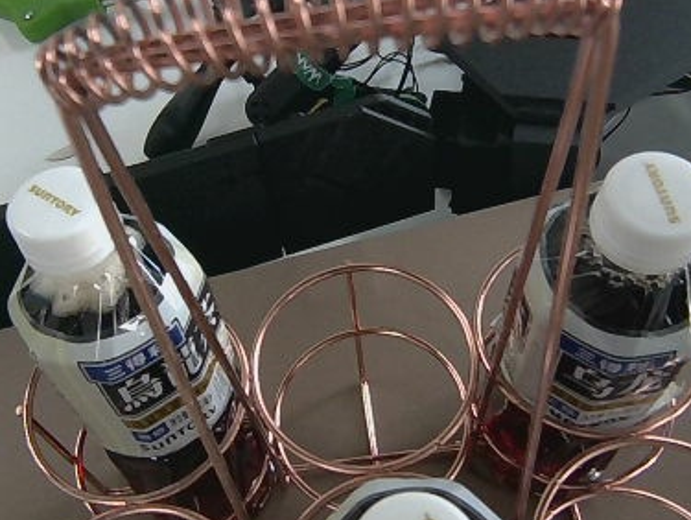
**Question:** What is the depth value of the spot at 686,286, in cm? No need to be exact.
**Answer:** 25

**Question:** distance camera the spot at 491,37
Report lengths in cm. No need to be exact.
**Answer:** 14

**Question:** Report the depth value at the spot at 10,413. Report lengths in cm. No need to be exact.
**Answer:** 45

